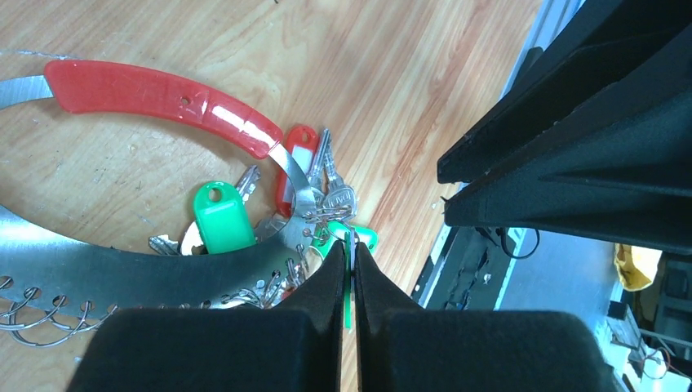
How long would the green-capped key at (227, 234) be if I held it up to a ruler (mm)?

Looks like 32 mm.

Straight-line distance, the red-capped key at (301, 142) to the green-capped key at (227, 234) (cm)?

6.2 cm or so.

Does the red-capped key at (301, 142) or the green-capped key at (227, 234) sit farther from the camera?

My answer is the red-capped key.

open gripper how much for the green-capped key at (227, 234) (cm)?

My estimate is 2.1 cm.

